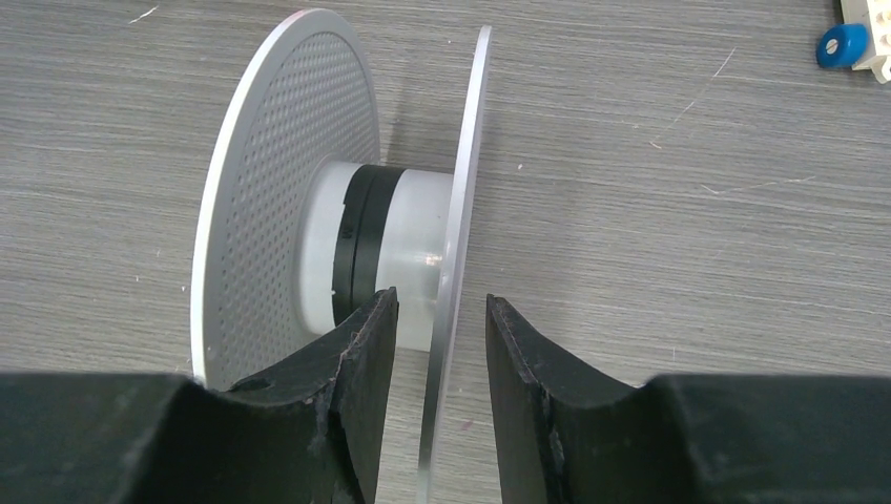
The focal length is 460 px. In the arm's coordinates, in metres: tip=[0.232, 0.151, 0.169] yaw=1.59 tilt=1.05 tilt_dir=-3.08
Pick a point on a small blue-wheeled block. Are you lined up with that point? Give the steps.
Small blue-wheeled block: at (846, 39)
Where the gripper would land if lowered vertically: (438, 304)
Error right in the picture ≈ 0.258 m
Error up in the picture ≈ 0.183 m
Picture right, in the arm's axes = (cos(yaw), sin(yaw)) = (cos(1.59), sin(1.59)) = (-0.019, 1.000)
Picture up, in the arm's axes = (-sin(yaw), cos(yaw)) = (-1.000, -0.019)
Move = error right × picture right + error up × picture up = 0.258 × (-0.019, 1.000) + 0.183 × (-1.000, -0.019) = (-0.188, 0.255) m
Target = tip + move = (0.232, 0.151) + (-0.188, 0.255) = (0.044, 0.406) m
Length of the move = √((-0.188)² + 0.255²) = 0.317 m
Lined up (within 0.02 m)? 0.317 ≥ 0.02, so no
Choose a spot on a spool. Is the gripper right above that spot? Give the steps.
Spool: at (326, 226)
Where the gripper would land if lowered vertically: (438, 304)
Error right in the picture ≈ -0.045 m
Error up in the picture ≈ 0.031 m
Picture right, in the arm's axes = (cos(yaw), sin(yaw)) = (cos(1.59), sin(1.59)) = (-0.019, 1.000)
Picture up, in the arm's axes = (-sin(yaw), cos(yaw)) = (-1.000, -0.019)
Move = error right × picture right + error up × picture up = -0.045 × (-0.019, 1.000) + 0.031 × (-1.000, -0.019) = (-0.030, -0.046) m
Target = tip + move = (0.232, 0.151) + (-0.030, -0.046) = (0.202, 0.105) m
Length of the move = √((-0.030)² + (-0.046)²) = 0.055 m
Lined up (within 0.02 m)? 0.055 ≥ 0.02, so no
